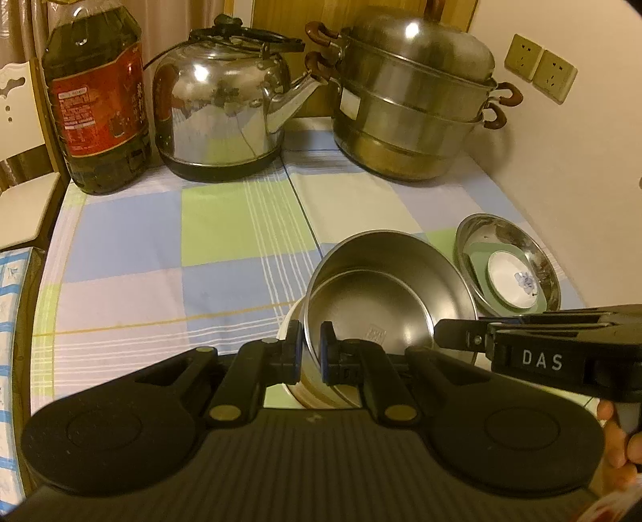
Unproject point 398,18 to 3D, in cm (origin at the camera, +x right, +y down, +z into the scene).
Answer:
(12.2, -34.2, 31.7)

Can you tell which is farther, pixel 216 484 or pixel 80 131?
pixel 80 131

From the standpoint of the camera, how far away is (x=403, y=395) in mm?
67

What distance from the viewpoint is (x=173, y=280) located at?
1.070 ft

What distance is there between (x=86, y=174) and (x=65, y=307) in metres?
0.205

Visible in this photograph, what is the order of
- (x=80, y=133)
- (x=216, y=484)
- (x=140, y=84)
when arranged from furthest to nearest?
(x=140, y=84) → (x=80, y=133) → (x=216, y=484)

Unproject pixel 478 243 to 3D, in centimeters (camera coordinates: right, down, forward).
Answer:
(25.7, -2.1, 41.8)

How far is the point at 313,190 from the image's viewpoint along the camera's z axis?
0.458 m

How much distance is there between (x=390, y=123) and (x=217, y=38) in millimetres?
294

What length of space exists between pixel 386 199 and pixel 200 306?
0.325 metres

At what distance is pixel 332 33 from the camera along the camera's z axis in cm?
43.8

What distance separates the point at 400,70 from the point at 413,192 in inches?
8.41

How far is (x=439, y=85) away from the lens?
354mm

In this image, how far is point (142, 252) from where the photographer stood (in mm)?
341

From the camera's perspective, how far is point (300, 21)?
0.422 m

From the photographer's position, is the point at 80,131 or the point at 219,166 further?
the point at 219,166

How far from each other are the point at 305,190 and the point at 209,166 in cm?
15.2

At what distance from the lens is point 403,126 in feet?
1.354

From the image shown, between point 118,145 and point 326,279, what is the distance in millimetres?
370

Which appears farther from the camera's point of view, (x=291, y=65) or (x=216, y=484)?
(x=291, y=65)

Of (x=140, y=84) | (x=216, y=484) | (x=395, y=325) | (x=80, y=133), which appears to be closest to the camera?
(x=216, y=484)

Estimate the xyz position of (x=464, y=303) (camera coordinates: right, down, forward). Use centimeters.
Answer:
(9.7, 3.0, 17.5)

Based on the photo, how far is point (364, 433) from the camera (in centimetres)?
5.5
